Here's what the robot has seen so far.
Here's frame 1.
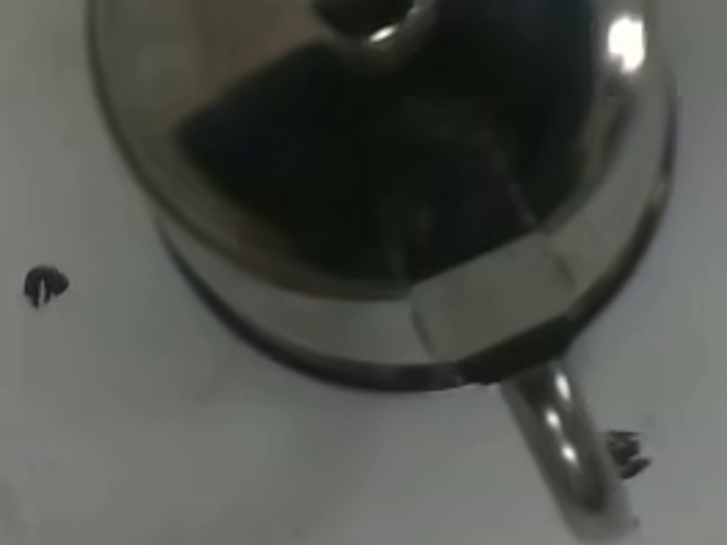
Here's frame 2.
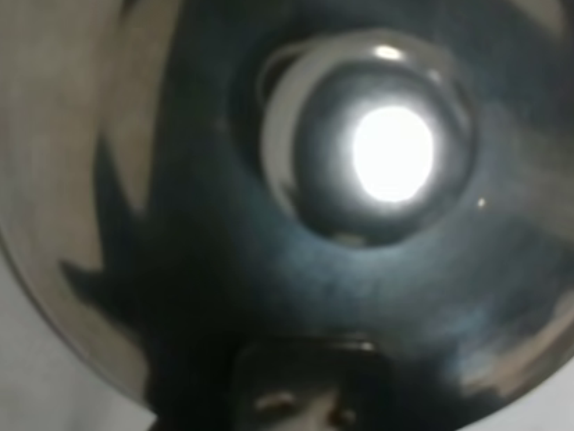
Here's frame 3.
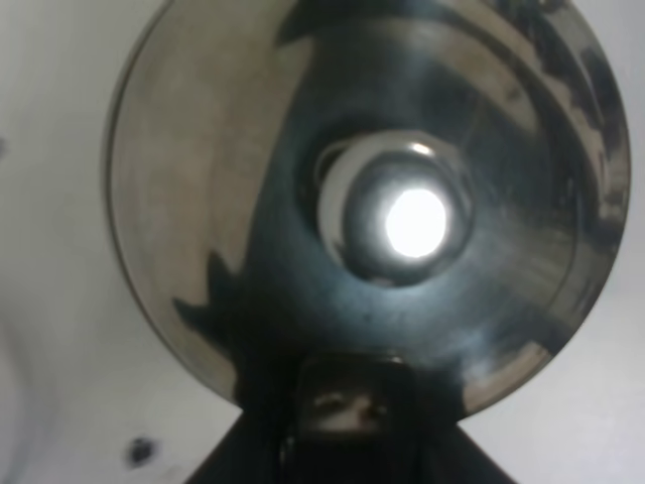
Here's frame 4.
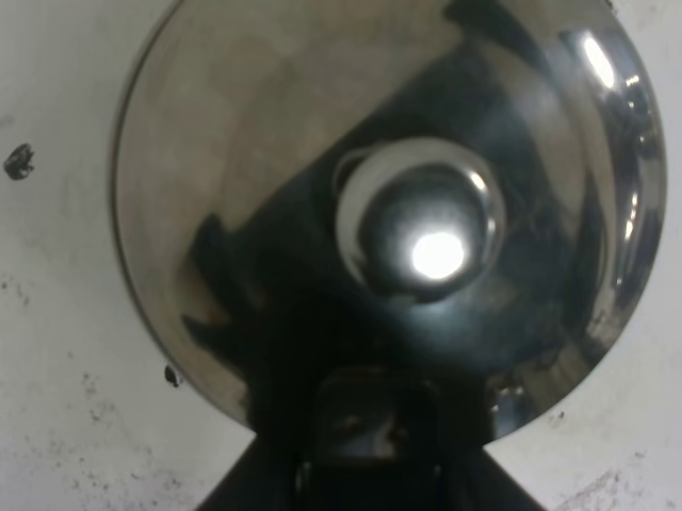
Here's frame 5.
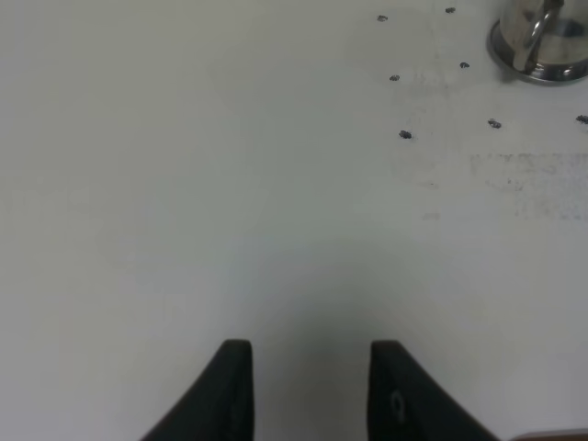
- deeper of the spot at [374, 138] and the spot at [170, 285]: The spot at [374, 138].
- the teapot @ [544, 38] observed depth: 431 mm.
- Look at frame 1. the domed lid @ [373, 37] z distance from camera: 210 mm.
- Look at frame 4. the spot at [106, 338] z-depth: 197 mm.
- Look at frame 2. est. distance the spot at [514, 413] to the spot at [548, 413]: 9 mm.
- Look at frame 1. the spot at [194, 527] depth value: 305 mm.
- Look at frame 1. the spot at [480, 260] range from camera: 217 mm.
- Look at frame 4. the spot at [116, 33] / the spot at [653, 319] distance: 183 mm.
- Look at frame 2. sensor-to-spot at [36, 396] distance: 272 mm.
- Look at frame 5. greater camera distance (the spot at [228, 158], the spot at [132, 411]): The spot at [228, 158].
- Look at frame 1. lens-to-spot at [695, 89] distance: 301 mm.
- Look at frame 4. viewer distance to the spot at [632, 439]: 204 mm.
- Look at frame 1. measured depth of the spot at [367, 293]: 222 mm.
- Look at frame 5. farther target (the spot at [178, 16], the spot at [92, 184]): The spot at [178, 16].
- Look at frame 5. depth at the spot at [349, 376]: 333 mm.
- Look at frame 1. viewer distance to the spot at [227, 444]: 305 mm.
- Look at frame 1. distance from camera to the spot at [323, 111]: 213 mm.
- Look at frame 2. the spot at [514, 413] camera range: 246 mm.
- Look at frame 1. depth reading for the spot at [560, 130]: 217 mm.
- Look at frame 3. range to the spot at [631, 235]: 187 mm.
